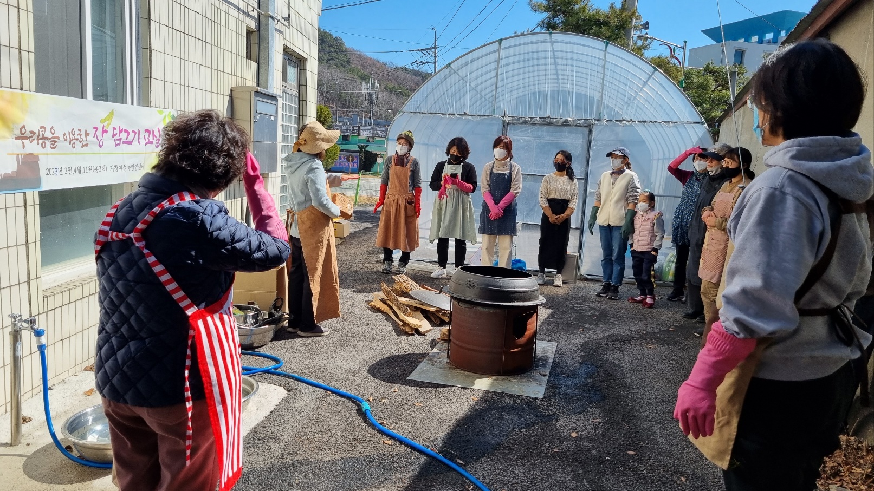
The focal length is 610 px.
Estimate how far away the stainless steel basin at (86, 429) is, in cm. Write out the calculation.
Opposite edges: (100, 403), (101, 462)
True span ≈ 33.8 cm
Span in pixels = sqrt((101 - 100)^2 + (462 - 403)^2) = 59 px
Depth = focal length * true span / span in pixels = 610 * 33.8 / 59 = 349.5 cm
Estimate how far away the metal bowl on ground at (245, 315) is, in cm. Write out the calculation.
Opposite edges: (233, 314), (262, 314)
True span ≈ 26.7 cm
Span in pixels = 262 - 233 = 29 px
Depth = focal length * true span / span in pixels = 610 * 26.7 / 29 = 561.6 cm
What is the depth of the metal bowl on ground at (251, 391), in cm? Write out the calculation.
Opposite edges: (244, 375), (244, 410)
True span ≈ 23.8 cm
Span in pixels = 410 - 375 = 35 px
Depth = focal length * true span / span in pixels = 610 * 23.8 / 35 = 414.8 cm
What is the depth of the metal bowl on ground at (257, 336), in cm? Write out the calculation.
Opposite edges: (237, 328), (281, 325)
True span ≈ 39.2 cm
Span in pixels = sqrt((281 - 237)^2 + (328 - 325)^2) = 44 px
Depth = focal length * true span / span in pixels = 610 * 39.2 / 44 = 543.5 cm
